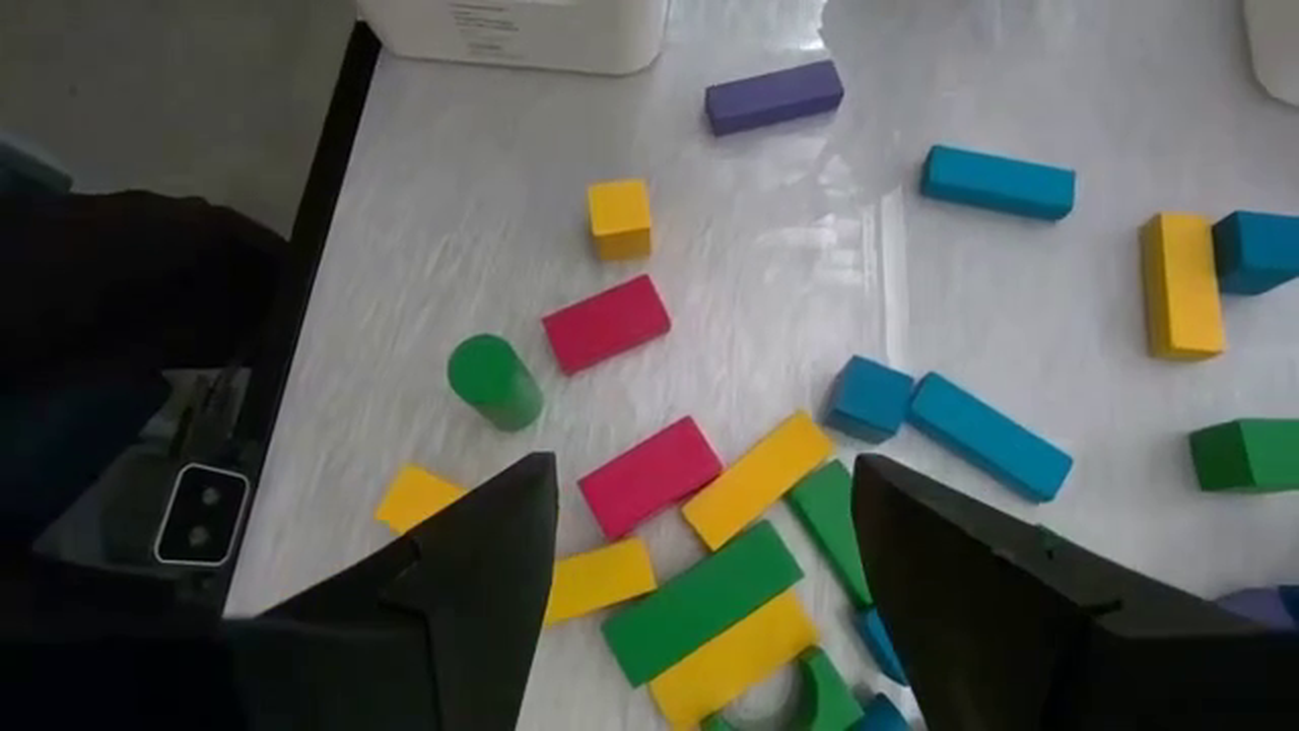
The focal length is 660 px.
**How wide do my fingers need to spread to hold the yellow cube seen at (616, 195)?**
3.0 cm

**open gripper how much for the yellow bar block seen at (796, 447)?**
2.4 cm

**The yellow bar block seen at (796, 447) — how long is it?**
7.6 cm

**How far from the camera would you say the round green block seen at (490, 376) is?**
27.7 cm

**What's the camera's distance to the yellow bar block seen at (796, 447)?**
31.2 cm

